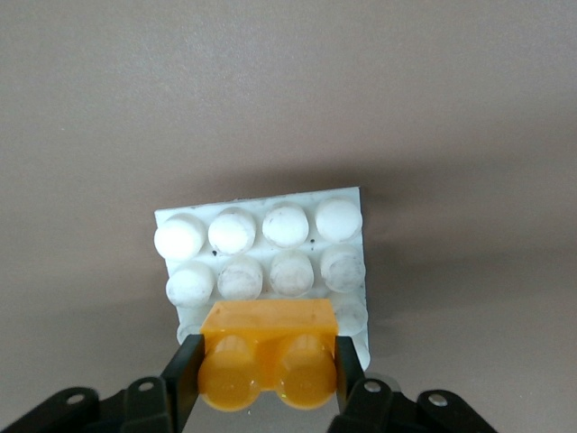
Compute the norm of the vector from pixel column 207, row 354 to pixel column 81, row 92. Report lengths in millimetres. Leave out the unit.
166

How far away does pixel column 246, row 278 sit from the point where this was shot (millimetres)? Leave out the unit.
212

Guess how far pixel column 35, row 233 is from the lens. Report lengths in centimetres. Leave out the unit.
22.1

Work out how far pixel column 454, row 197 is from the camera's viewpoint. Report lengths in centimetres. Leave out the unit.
22.6

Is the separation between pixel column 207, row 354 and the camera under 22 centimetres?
yes

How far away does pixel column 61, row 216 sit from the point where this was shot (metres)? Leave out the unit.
0.219

